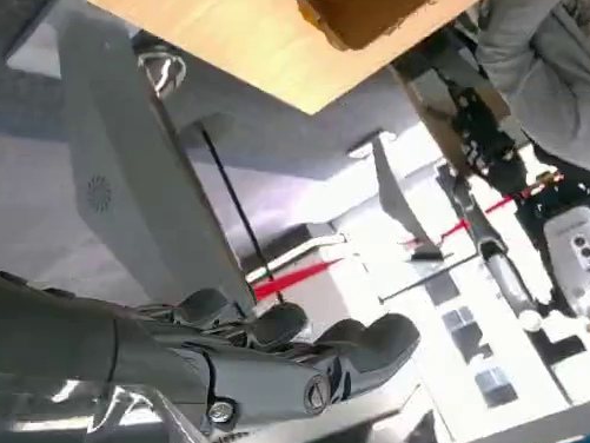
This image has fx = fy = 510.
[INFO] the surface at (x=85, y=198) distance from lens: 1.3 m
[INFO] depth to the surface at (x=483, y=355): 5.7 m
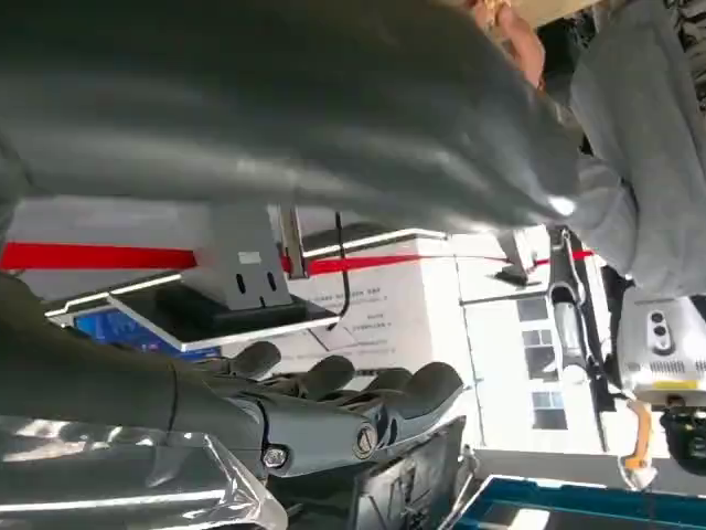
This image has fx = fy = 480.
[INFO] the surface at (x=597, y=425) distance from lens: 5.2 m
[INFO] depth to the surface at (x=407, y=346): 5.3 m
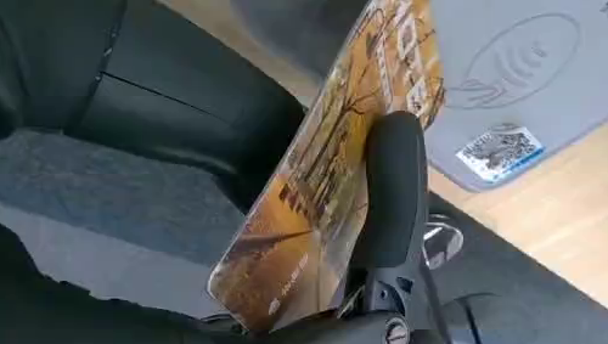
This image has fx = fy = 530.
[INFO] the surface at (x=129, y=165) distance from lens: 1.3 m
[INFO] depth to the surface at (x=65, y=148): 1.3 m
